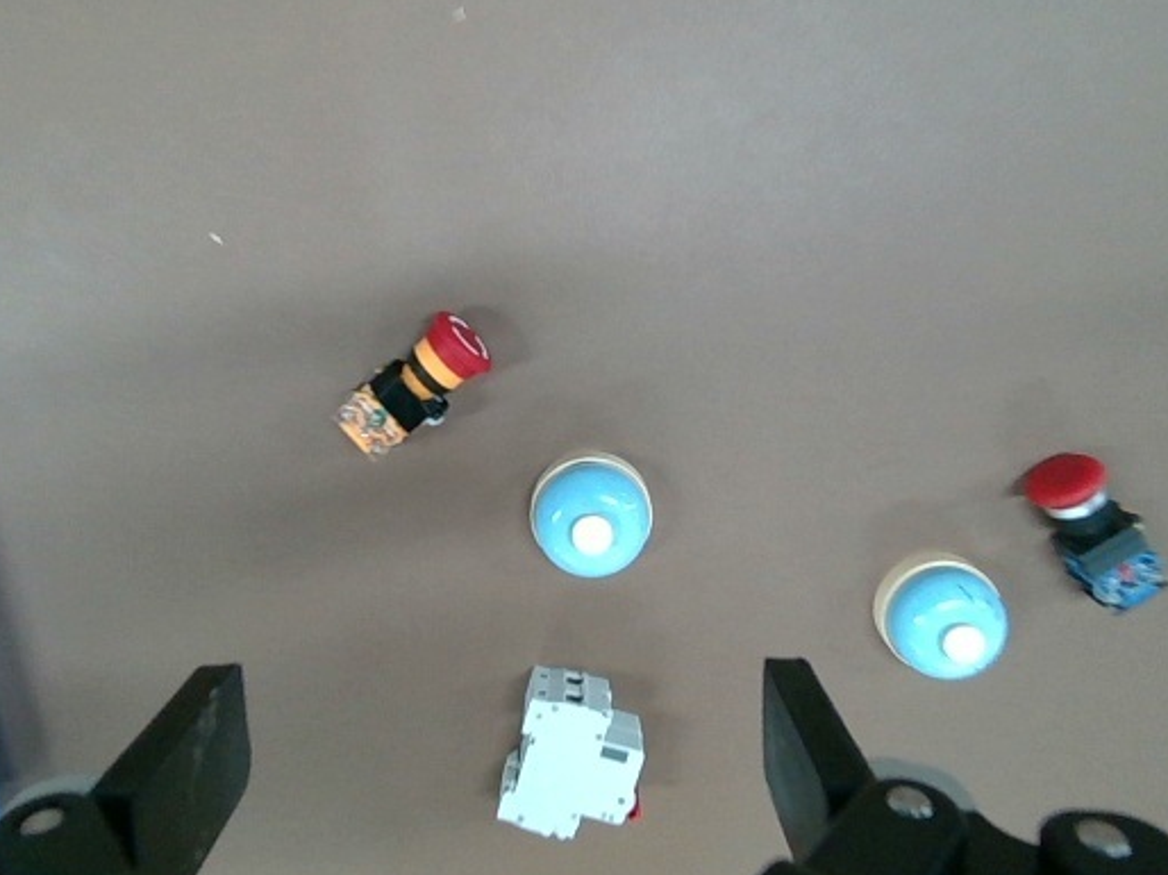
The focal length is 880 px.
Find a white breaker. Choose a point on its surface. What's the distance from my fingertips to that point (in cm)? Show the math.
Where the fingertips would meet: at (504, 678), depth ≈ 16.4 cm
White breaker: at (573, 764), depth ≈ 45.8 cm
Forward = object depth − fingertip depth = 45.8 − 16.4 = 29.4 cm
Right of the fingertips ≈ 1.7 cm
Down from the fingertips ≈ 15.3 cm
Total distance = √(forward² + right² + down²) = √(29.4² + 1.7² + 15.3²) = 33.2 cm
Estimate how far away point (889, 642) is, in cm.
46.7
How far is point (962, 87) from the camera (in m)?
0.428
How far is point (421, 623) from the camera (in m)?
0.483
